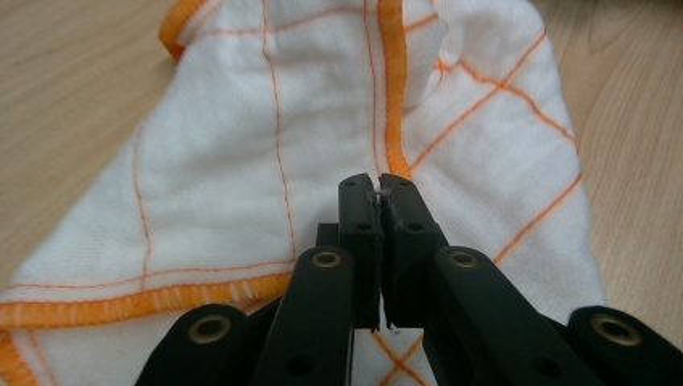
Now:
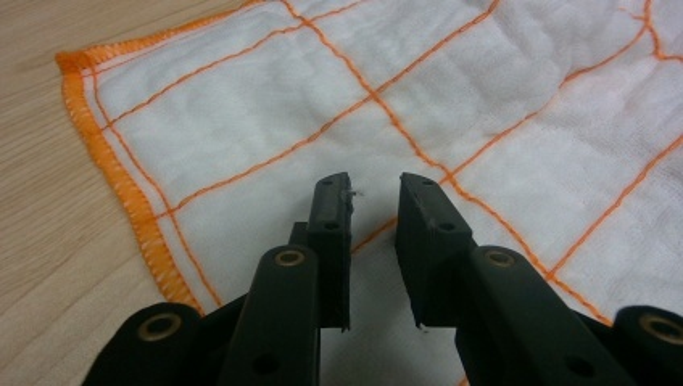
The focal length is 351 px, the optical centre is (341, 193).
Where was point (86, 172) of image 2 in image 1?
out of view
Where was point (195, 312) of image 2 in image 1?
on the gripper
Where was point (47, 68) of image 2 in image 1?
out of view
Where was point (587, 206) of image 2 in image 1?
hidden
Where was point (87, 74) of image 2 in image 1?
out of view
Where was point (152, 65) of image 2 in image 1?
out of view
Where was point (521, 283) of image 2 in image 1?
on the gripper
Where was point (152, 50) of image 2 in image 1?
out of view
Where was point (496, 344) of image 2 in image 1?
on the gripper
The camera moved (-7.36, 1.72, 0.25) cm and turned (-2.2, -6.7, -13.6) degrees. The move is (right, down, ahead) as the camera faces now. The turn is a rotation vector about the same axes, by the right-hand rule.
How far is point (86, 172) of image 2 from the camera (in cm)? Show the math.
In image 1: out of view, so can't triangulate
Estimated depth ≈ 12.3 cm
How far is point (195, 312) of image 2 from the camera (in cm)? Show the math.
In image 1: it moves with the camera, so can't triangulate
Estimated depth ≈ 6.2 cm
